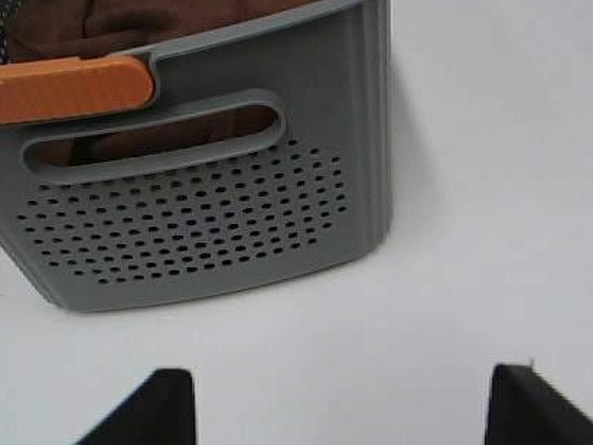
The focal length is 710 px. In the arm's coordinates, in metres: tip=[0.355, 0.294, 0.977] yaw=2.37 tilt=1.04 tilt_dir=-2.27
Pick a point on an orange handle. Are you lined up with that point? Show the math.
Orange handle: at (16, 88)
Spot straight below the gripper: below the image
Offset right in the image ~ -0.136 m
Offset up in the image ~ 0.174 m
Image right, in the arm's axes = (cos(yaw), sin(yaw)) = (cos(2.37), sin(2.37)) = (-0.717, 0.697)
Image up, in the arm's axes = (-sin(yaw), cos(yaw)) = (-0.697, -0.717)
Move = offset right * image right + offset up * image up = -0.136 * (-0.717, 0.697) + 0.174 * (-0.697, -0.717) = (-0.024, -0.220) m
Goal = tip + move = (0.355, 0.294) + (-0.024, -0.220) = (0.331, 0.074) m
Distance to move = sqrt((-0.024)**2 + (-0.220)**2) = 0.221 m
Lined up (within 0.02 m)? 0.221 >= 0.02, so no
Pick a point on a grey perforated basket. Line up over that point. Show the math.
Grey perforated basket: at (212, 211)
Spot straight below the gripper: below the image
Offset right in the image ~ -0.082 m
Offset up in the image ~ 0.191 m
Image right, in the arm's axes = (cos(yaw), sin(yaw)) = (cos(2.37), sin(2.37)) = (-0.717, 0.697)
Image up, in the arm's axes = (-sin(yaw), cos(yaw)) = (-0.697, -0.717)
Move = offset right * image right + offset up * image up = -0.082 * (-0.717, 0.697) + 0.191 * (-0.697, -0.717) = (-0.074, -0.194) m
Goal = tip + move = (0.355, 0.294) + (-0.074, -0.194) = (0.281, 0.100) m
Distance to move = sqrt((-0.074)**2 + (-0.194)**2) = 0.208 m
Lined up already (within 0.02 m)? 0.208 >= 0.02, so no
